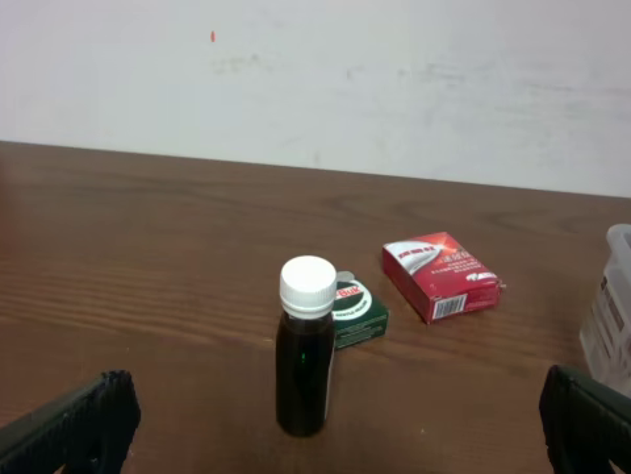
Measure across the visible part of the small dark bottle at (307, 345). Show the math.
Real span ≈ 3.0 cm
Edges: (276, 345), (333, 346)
Span in pixels = sqrt((333 - 276)^2 + (346 - 345)^2) = 57 px
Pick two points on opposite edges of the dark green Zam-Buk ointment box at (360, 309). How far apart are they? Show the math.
Real span ≈ 4.8 cm
Edges: (358, 280), (363, 340)
Span in pixels = sqrt((363 - 358)^2 + (340 - 280)^2) = 60 px
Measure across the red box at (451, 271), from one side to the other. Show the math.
Real span ≈ 7.6 cm
Edges: (396, 286), (481, 264)
Span in pixels = sqrt((481 - 396)^2 + (286 - 264)^2) = 88 px
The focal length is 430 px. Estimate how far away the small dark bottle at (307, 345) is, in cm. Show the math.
Depth = focal length * real span / span in pixels = 430 * 3.0 / 57 = 22.6 cm
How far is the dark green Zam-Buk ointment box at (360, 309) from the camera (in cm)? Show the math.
Depth = focal length * real span / span in pixels = 430 * 4.8 / 60 = 34.4 cm
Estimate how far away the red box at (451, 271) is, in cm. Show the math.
Depth = focal length * real span / span in pixels = 430 * 7.6 / 88 = 37.1 cm
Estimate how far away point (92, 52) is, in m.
0.555
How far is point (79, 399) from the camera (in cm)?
7.7
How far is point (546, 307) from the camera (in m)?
0.386
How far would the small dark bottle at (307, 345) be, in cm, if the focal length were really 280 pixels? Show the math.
Depth = focal length * real span / span in pixels = 280 * 3.0 / 57 = 14.7 cm
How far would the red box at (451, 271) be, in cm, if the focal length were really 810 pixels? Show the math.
Depth = focal length * real span / span in pixels = 810 * 7.6 / 88 = 70.0 cm
